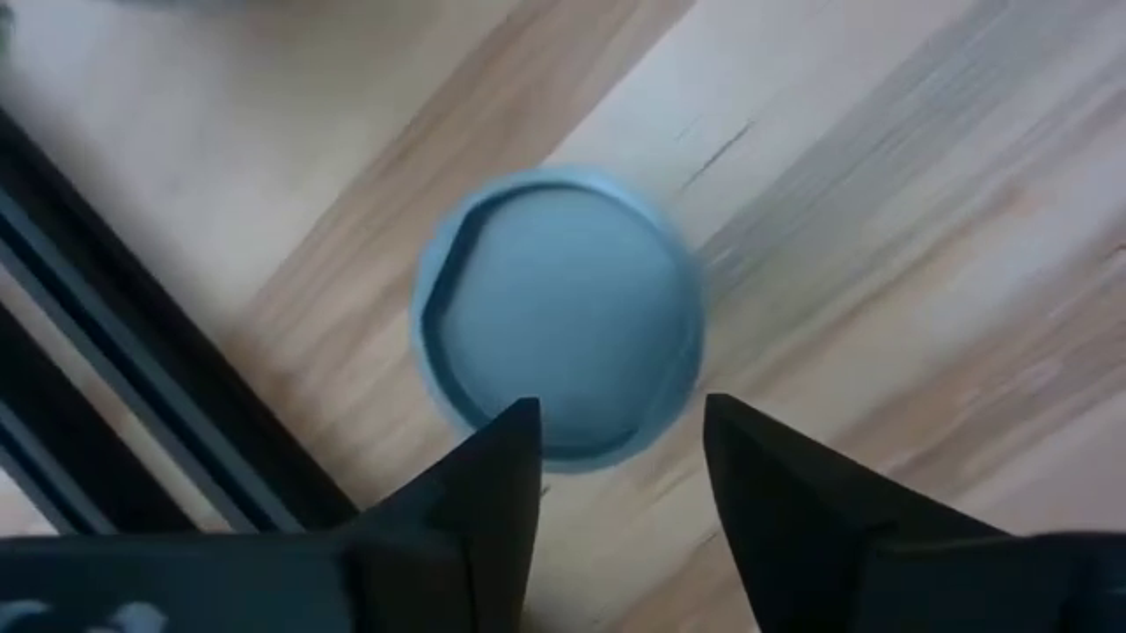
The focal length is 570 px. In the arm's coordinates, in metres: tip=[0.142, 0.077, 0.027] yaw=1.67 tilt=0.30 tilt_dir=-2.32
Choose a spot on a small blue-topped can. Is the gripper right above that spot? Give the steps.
Small blue-topped can: pixel (555, 317)
Spot straight below the gripper: (632, 393)
Error right in the picture ~ -0.017 m
Error up in the picture ~ 0.018 m
Picture right, in the arm's axes = (cos(yaw), sin(yaw)) = (cos(1.67), sin(1.67)) = (-0.099, 0.995)
Picture up, in the arm's axes = (-sin(yaw), cos(yaw)) = (-0.995, -0.099)
Move = error right * picture right + error up * picture up = -0.017 * (-0.099, 0.995) + 0.018 * (-0.995, -0.099) = (-0.016, -0.019) m
Goal = tip + move = (0.142, 0.077) + (-0.016, -0.019) = (0.126, 0.058) m
Length of the move = sqrt((-0.016)**2 + (-0.019)**2) = 0.025 m
Lined up (within 0.02 m)? 0.025 >= 0.02, so no
